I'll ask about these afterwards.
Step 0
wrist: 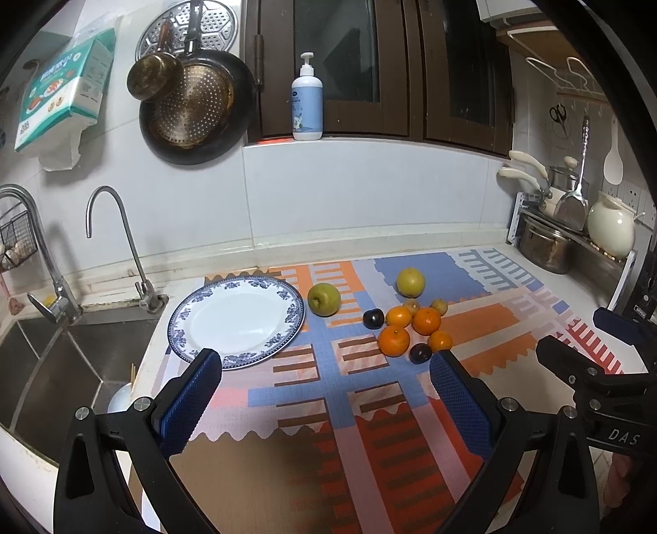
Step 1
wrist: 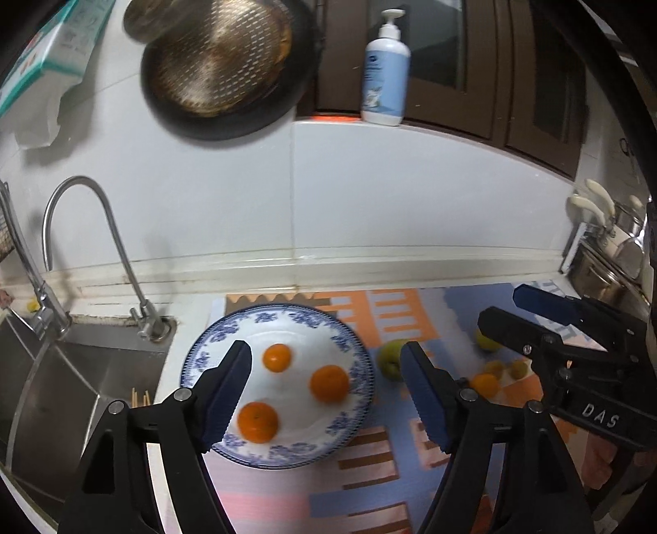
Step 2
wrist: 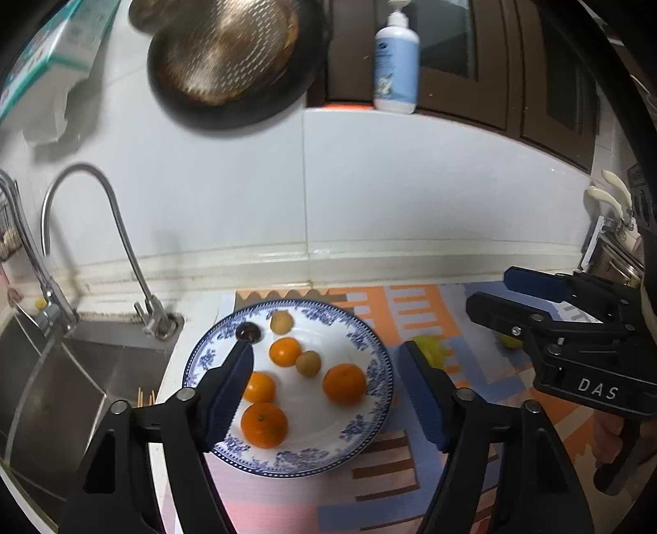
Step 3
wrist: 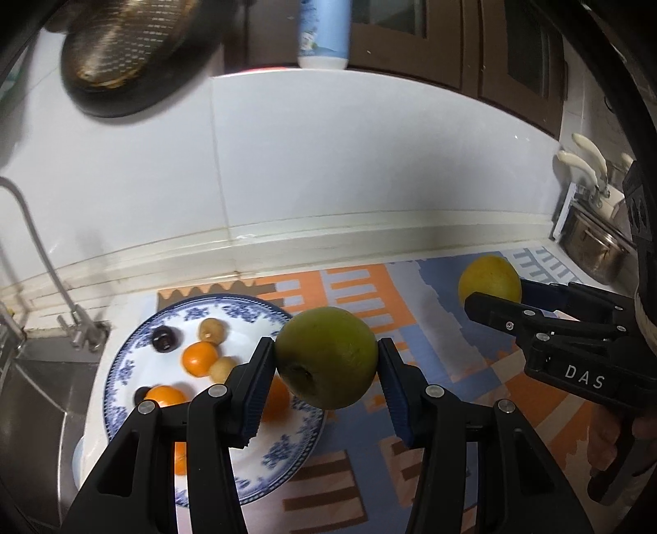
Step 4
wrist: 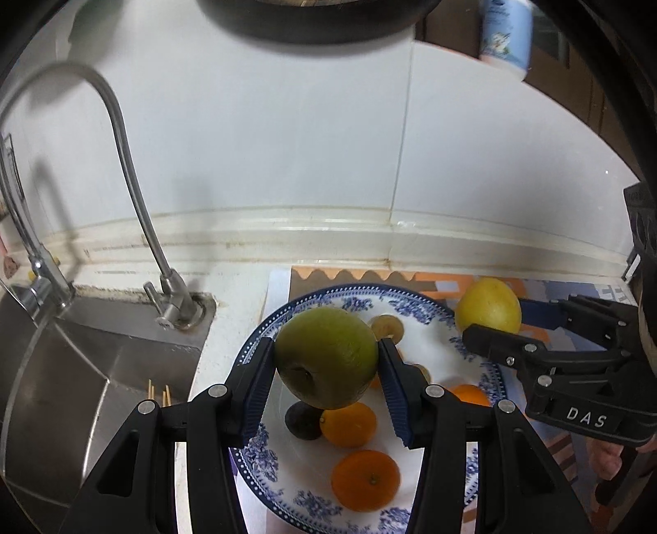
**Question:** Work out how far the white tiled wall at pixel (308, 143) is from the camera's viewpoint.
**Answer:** 8.4 inches.

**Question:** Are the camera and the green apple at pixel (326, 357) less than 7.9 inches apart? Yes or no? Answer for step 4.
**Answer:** Yes.

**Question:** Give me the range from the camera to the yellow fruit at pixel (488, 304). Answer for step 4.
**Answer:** 5.2 inches.

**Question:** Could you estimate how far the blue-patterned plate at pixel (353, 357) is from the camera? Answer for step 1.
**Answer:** 11.0 inches.

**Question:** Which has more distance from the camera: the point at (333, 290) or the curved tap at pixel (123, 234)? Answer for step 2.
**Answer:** The point at (333, 290).

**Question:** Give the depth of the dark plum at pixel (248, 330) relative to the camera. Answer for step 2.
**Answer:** 10.7 inches.

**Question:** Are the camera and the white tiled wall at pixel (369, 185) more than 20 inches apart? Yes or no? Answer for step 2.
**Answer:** No.

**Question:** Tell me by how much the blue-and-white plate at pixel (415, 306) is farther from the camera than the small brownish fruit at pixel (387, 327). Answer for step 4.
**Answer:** 1.4 inches.

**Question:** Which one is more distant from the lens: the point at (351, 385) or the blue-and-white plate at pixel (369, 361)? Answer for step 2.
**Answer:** The blue-and-white plate at pixel (369, 361).

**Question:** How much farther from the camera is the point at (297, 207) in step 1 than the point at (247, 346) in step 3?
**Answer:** 4.4 inches.

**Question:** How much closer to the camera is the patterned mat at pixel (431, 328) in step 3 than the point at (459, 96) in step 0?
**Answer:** 8.3 inches.

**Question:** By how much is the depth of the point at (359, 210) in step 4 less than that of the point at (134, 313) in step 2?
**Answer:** 2.4 inches.

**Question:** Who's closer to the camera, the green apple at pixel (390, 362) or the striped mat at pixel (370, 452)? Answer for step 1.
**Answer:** The striped mat.

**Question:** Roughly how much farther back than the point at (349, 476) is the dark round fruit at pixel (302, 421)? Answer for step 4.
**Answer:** 1.3 inches.

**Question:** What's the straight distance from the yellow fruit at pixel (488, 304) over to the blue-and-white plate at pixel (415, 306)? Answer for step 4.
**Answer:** 3.8 inches.

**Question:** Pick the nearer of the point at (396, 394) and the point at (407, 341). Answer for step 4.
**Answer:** The point at (396, 394).

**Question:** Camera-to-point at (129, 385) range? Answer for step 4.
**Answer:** 7.0 inches.

